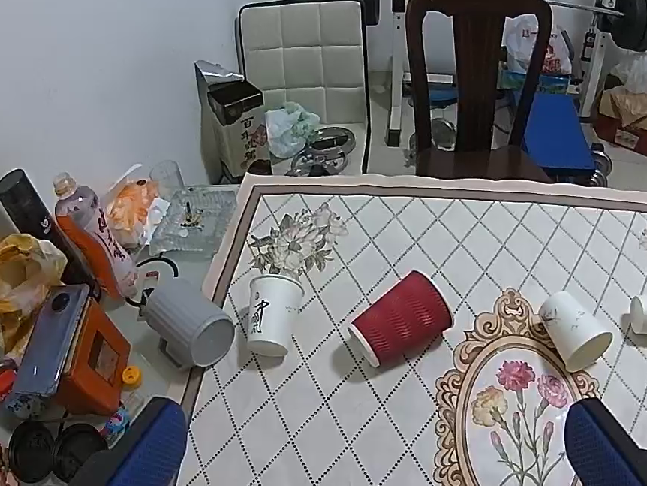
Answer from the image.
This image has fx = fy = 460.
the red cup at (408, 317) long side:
0.11 m
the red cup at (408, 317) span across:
0.08 m
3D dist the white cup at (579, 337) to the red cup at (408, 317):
0.21 m
